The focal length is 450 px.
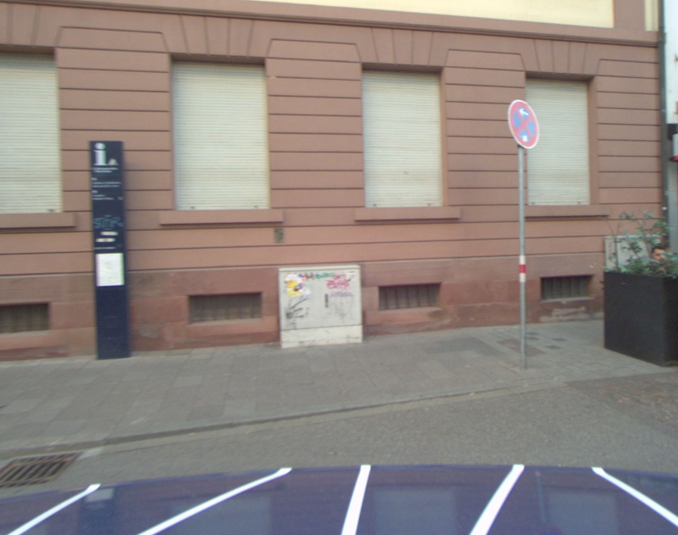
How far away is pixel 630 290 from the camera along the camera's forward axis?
5.08 metres

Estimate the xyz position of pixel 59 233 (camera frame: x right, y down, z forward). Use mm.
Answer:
(-3547, -454, 6010)

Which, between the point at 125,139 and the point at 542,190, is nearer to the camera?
the point at 125,139

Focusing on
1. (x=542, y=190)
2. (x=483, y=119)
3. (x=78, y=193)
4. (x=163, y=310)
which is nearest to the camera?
(x=78, y=193)

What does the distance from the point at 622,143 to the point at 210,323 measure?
715cm

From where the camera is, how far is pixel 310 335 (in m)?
6.31

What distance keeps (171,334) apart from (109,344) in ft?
2.38

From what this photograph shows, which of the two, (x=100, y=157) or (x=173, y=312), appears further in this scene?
(x=173, y=312)

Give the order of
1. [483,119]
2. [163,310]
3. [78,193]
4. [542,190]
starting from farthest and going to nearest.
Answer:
[542,190] > [483,119] > [163,310] > [78,193]

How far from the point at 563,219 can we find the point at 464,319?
91.1 inches

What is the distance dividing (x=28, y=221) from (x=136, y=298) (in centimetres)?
177

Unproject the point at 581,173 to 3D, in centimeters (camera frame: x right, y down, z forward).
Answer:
(415, -159, 736)

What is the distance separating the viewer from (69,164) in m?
5.96

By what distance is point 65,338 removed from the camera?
605 cm

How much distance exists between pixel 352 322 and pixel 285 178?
87.9 inches

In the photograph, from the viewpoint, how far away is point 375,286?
6709 millimetres

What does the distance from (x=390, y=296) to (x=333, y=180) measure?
198cm

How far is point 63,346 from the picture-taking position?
6.16 m

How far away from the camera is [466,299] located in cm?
689

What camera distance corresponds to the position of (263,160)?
21.7 feet

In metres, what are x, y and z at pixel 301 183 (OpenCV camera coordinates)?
(-0.51, -1.21, 6.48)

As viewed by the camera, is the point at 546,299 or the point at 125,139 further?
the point at 546,299

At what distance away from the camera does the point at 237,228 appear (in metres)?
6.37
